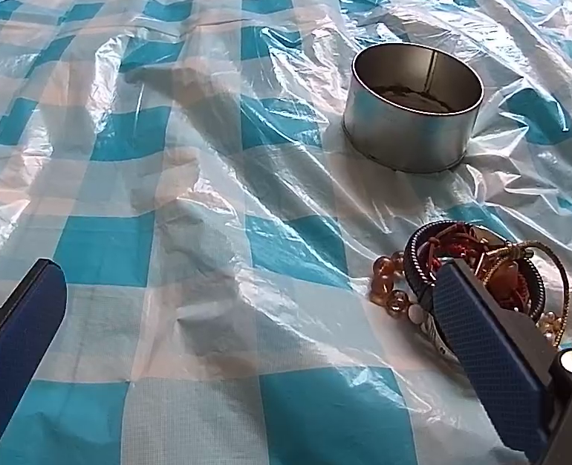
Q1. In this image, which is closer: the point at (359, 388) or the point at (514, 26)?
A1. The point at (359, 388) is nearer the lens.

Q2. Report the depth value at the point at (93, 59). In cm, please.
A2. Close to 35.7 centimetres.

Q3. Can you tell how far the point at (289, 251) is from the camera (cm)?
A3. 24.7 centimetres from the camera.

Q4. Depth reading at the point at (269, 235) (cm)?
A4. It's about 25.4 centimetres away.

Q5. The point at (560, 303) closer than 10 centimetres to the lens? Return a boolean.
A5. False

Q6. Between the point at (514, 26) and the point at (289, 251), how far is it (cm)?
A6. Just about 35.4 centimetres.

